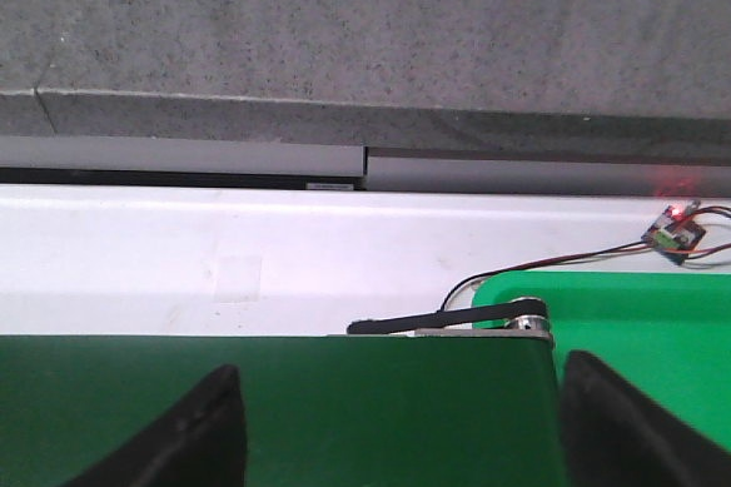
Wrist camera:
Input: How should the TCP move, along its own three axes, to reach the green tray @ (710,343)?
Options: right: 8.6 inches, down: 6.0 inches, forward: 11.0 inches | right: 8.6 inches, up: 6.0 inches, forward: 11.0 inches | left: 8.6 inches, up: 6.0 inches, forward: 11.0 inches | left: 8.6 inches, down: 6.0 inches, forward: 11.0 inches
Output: right: 8.6 inches, down: 6.0 inches, forward: 11.0 inches
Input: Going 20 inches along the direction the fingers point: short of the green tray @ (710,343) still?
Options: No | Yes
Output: No
